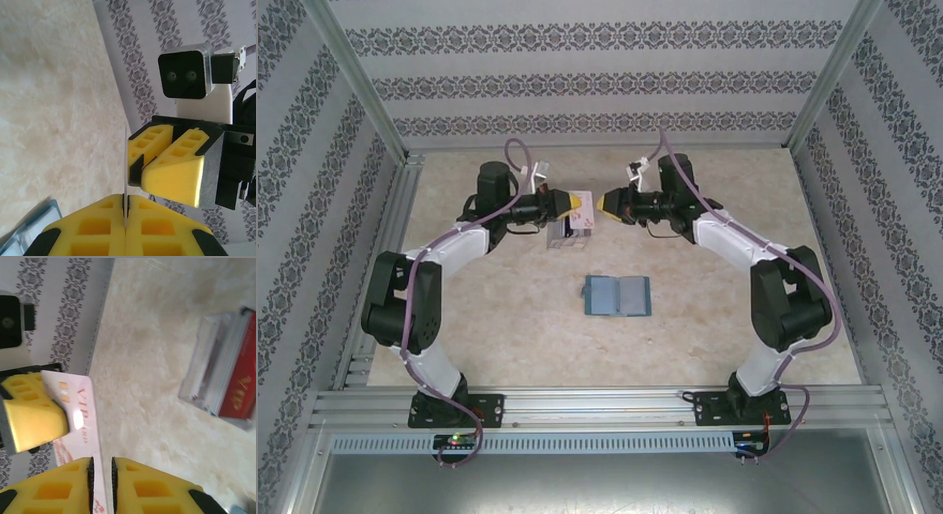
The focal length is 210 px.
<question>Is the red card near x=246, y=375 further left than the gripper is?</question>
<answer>no</answer>
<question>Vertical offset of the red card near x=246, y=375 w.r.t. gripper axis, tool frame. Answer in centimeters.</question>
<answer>up: 0.7 cm</answer>
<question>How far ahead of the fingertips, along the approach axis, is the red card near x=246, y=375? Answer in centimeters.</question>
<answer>9.0 cm</answer>
